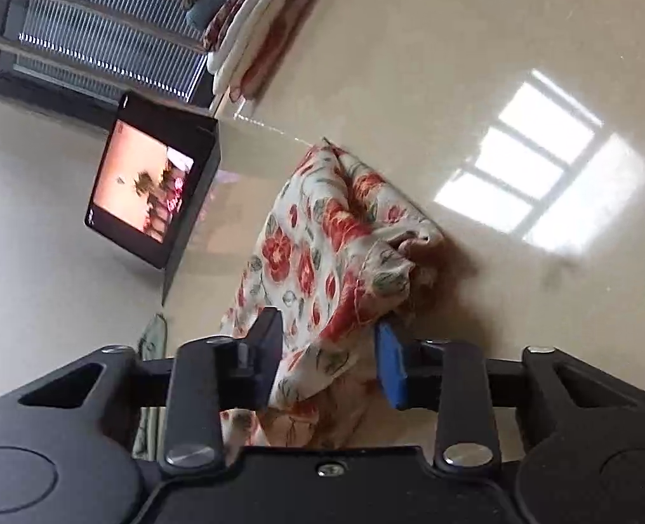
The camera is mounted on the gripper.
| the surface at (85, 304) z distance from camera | 30.8 in |
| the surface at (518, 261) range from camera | 5.4 in |
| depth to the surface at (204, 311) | 19.5 in |
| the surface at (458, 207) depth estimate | 6.7 in |
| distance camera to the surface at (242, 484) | 2.2 in |
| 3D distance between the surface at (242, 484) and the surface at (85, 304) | 33.1 in |
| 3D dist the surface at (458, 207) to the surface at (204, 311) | 14.9 in |
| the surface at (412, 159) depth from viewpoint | 8.1 in |
